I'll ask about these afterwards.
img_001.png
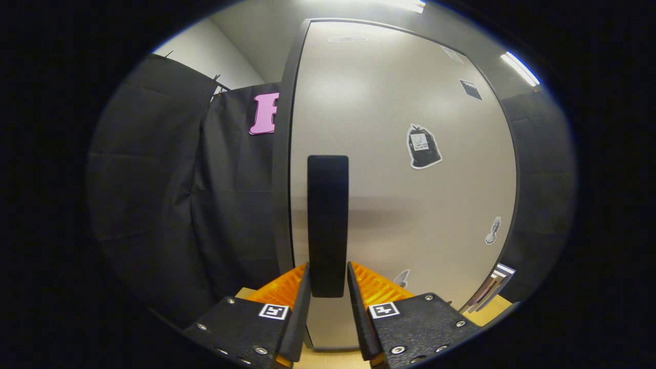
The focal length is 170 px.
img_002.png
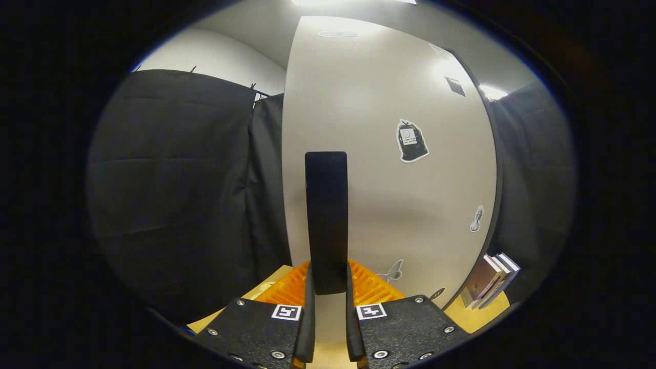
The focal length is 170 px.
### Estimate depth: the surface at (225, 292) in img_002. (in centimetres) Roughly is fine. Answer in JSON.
{"result_cm": 63}

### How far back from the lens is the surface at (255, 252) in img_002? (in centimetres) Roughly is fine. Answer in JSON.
{"result_cm": 88}

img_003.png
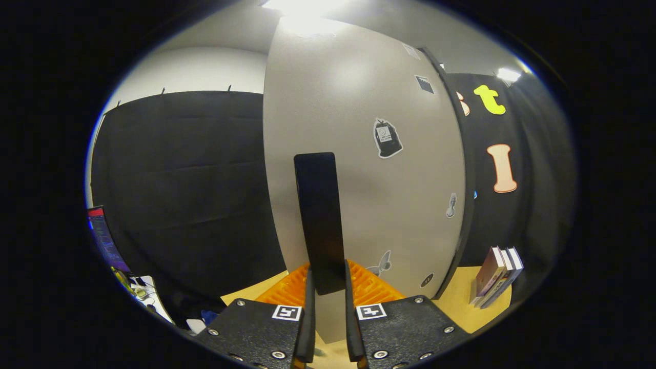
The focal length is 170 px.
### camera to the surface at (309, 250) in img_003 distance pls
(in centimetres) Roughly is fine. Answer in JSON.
{"result_cm": 12}

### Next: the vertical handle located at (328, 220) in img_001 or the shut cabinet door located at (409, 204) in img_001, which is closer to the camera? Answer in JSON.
{"result": "vertical handle"}

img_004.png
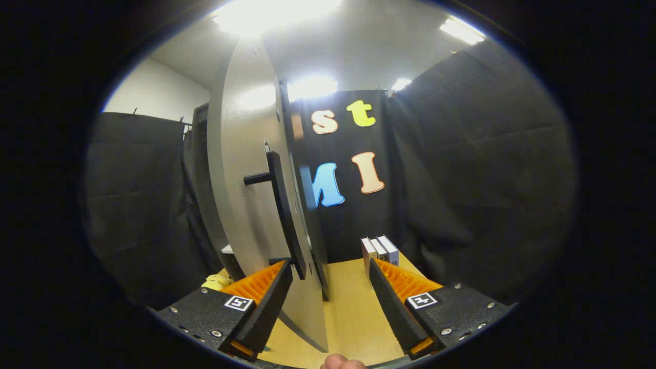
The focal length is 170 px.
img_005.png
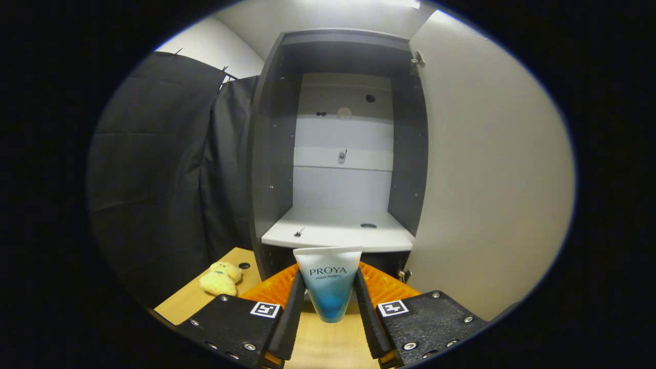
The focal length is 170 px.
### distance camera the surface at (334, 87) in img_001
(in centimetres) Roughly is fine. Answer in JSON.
{"result_cm": 13}

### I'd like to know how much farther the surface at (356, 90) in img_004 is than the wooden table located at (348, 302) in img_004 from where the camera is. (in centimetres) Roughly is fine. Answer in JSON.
{"result_cm": 61}

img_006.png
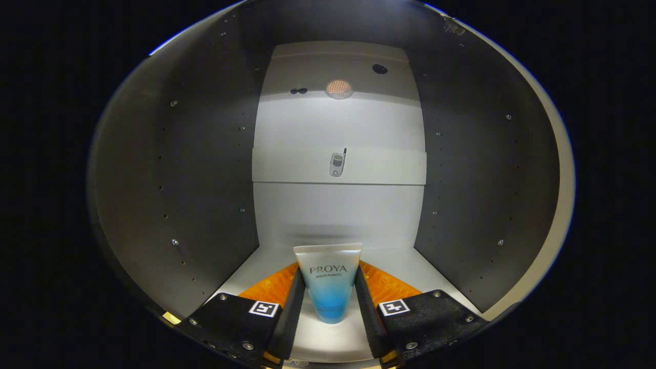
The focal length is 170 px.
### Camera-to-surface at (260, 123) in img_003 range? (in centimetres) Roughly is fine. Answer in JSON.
{"result_cm": 104}

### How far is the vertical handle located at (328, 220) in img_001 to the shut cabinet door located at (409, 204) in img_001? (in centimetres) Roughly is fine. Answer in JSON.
{"result_cm": 7}

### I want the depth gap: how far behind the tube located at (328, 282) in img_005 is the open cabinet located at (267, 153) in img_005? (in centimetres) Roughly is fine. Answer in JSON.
{"result_cm": 22}

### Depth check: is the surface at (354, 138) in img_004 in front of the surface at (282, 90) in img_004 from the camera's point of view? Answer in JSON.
{"result": false}

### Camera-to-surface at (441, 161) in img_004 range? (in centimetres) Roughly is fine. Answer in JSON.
{"result_cm": 77}

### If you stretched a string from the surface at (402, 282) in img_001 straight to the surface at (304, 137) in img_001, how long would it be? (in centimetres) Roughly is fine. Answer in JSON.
{"result_cm": 19}

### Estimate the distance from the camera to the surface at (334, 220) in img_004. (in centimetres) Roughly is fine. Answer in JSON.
{"result_cm": 108}

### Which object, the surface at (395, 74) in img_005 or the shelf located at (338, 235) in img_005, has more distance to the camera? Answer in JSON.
{"result": "surface at (395, 74) in img_005"}

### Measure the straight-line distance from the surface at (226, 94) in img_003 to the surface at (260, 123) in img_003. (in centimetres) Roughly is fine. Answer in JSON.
{"result_cm": 40}

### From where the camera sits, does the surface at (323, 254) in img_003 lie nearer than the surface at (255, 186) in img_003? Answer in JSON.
{"result": true}

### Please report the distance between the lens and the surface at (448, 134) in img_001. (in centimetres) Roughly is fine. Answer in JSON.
{"result_cm": 13}

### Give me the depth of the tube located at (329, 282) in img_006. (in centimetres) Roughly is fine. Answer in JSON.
{"result_cm": 12}

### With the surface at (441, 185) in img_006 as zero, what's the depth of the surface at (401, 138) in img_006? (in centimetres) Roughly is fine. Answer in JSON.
{"result_cm": 4}

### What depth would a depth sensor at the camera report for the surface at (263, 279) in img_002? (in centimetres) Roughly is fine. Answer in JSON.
{"result_cm": 87}

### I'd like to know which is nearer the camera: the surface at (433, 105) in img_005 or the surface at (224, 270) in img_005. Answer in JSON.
{"result": "surface at (433, 105) in img_005"}

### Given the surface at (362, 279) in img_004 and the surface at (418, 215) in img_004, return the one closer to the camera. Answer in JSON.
{"result": "surface at (362, 279) in img_004"}

